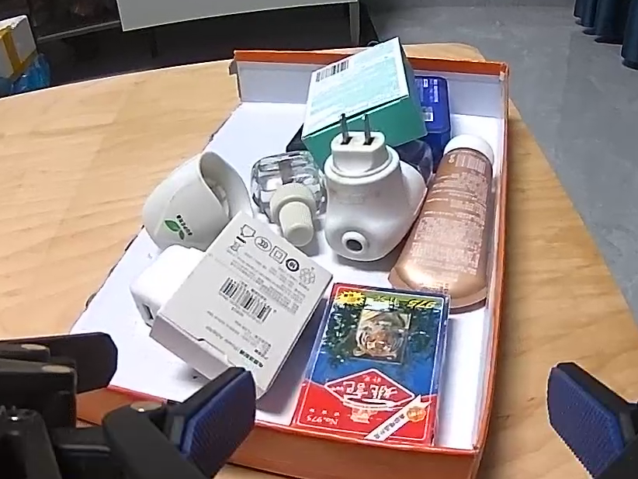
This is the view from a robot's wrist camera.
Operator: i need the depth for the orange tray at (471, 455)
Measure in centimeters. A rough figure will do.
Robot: around 20 centimeters
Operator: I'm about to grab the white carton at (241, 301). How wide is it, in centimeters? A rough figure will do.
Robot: around 6 centimeters
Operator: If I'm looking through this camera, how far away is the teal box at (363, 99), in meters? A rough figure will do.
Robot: around 0.36 meters
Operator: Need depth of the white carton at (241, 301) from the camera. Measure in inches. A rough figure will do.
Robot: around 11 inches
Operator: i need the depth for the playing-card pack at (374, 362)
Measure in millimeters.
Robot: around 274 millimeters
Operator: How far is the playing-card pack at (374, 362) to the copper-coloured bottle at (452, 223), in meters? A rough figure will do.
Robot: around 0.11 meters
